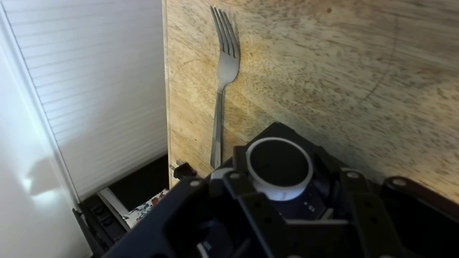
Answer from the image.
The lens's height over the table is 18.5 cm.
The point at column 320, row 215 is 7.2 cm above the table.
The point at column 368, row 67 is 0.0 cm above the table.
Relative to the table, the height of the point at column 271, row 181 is 8.6 cm.
